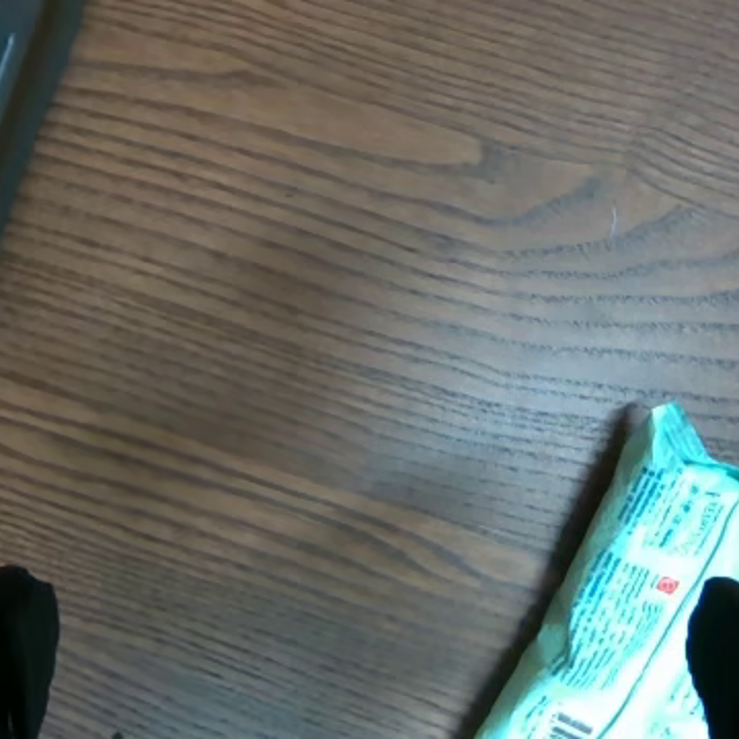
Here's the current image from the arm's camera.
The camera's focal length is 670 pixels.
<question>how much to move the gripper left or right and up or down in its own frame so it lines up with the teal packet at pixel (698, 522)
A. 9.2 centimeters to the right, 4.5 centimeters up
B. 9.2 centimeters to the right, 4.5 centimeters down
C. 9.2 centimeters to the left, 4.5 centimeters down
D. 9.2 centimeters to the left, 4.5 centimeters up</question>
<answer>B.</answer>
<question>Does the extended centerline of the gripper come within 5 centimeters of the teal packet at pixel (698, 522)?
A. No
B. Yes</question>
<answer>A.</answer>
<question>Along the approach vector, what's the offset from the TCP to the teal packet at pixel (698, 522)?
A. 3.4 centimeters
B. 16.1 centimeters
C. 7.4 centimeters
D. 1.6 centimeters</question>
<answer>C.</answer>
